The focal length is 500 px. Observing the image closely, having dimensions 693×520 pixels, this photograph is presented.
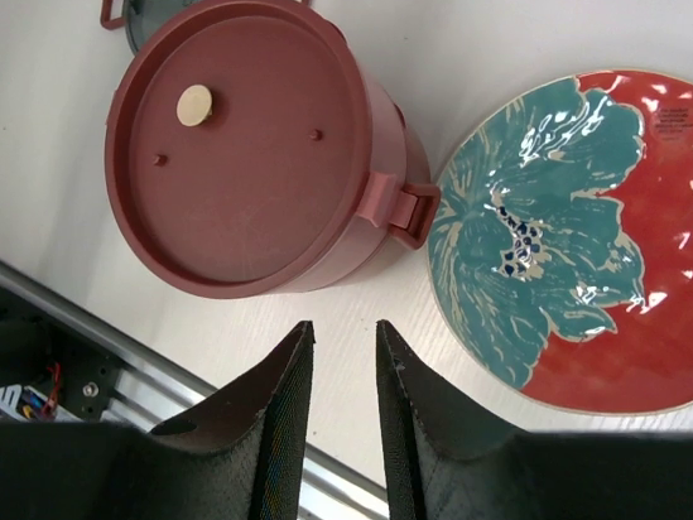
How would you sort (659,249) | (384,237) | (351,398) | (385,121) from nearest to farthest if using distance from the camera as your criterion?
(385,121) → (384,237) → (659,249) → (351,398)

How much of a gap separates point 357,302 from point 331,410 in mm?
89

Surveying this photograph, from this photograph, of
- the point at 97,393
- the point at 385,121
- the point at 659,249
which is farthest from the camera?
the point at 97,393

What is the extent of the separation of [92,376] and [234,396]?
43.7cm

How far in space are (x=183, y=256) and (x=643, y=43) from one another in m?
0.317

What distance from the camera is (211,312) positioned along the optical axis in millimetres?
429

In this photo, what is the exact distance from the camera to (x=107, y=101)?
1.553 ft

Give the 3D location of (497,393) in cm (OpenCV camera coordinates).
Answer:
(10.7, 9.4, 34.6)

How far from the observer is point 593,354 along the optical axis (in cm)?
31.3

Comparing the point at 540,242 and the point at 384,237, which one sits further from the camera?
the point at 540,242

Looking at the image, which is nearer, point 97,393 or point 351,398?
point 351,398

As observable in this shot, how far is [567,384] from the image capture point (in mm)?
312

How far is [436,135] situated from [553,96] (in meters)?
0.085

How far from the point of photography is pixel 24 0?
516mm

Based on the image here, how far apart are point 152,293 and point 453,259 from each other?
0.277 meters

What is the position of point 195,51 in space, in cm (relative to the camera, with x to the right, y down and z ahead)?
(-7.6, -10.5, 24.9)

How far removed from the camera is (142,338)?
455 mm

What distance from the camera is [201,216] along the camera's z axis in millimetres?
246

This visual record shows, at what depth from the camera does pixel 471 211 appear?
13.35 inches

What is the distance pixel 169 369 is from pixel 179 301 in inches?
2.47

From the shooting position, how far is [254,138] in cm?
23.7

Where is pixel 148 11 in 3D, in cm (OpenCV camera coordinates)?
(-17.8, -22.2, 44.2)
